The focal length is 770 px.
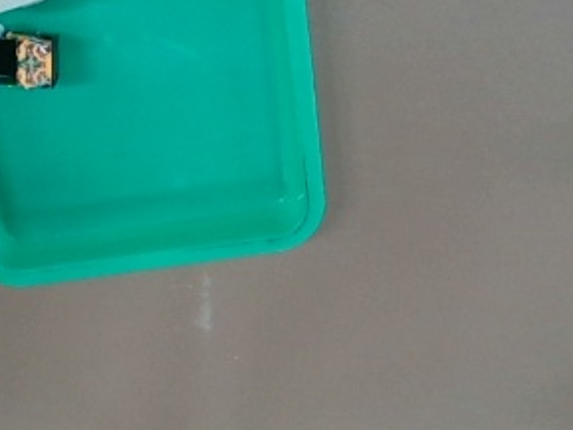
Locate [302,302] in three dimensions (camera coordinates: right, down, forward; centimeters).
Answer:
(1.0, 6.9, 61.9)

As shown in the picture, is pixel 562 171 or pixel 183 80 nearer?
pixel 183 80

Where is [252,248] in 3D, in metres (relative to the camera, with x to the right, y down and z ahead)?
(-0.026, 0.024, 0.566)

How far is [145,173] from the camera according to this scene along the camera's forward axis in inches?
21.87

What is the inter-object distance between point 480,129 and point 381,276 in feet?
0.438

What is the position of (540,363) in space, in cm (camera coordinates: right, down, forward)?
(20.5, 12.2, 67.0)

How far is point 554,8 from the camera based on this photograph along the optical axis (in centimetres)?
54.2

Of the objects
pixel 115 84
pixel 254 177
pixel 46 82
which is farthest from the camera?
pixel 254 177

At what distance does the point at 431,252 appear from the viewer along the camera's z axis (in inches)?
24.12

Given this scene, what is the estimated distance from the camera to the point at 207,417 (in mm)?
658

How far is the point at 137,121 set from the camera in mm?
538

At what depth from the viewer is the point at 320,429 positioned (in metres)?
0.677

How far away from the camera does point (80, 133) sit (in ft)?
1.758

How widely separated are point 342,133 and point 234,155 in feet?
0.256

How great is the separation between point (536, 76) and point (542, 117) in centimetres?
3.2

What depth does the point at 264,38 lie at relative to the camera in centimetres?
52.4

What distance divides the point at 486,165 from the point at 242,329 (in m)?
0.224

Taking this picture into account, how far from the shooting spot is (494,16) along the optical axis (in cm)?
53.9

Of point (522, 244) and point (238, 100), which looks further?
point (522, 244)

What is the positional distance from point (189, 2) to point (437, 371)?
36.4 centimetres

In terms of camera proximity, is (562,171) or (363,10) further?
(562,171)

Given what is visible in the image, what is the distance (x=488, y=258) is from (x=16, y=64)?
0.381m

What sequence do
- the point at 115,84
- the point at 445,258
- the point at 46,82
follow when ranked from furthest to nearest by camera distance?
1. the point at 445,258
2. the point at 115,84
3. the point at 46,82
